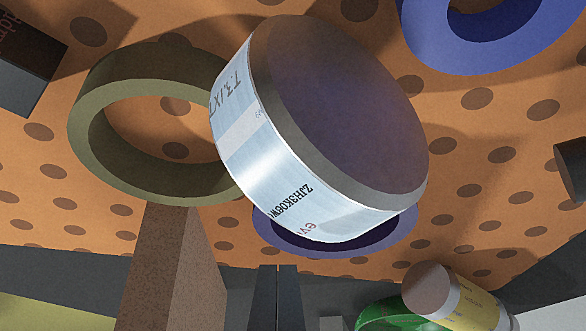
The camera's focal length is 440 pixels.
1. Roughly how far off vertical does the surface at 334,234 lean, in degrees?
79
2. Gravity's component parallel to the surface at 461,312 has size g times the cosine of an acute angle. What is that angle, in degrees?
53
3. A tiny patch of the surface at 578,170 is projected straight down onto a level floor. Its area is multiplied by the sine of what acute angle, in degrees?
32
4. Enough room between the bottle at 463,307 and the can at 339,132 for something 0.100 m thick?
Yes.
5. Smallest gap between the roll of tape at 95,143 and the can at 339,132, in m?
0.010
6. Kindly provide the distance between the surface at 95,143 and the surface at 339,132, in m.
0.134
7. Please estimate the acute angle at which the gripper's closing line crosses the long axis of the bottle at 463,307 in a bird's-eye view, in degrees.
43
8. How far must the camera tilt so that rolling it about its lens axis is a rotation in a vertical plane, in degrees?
38
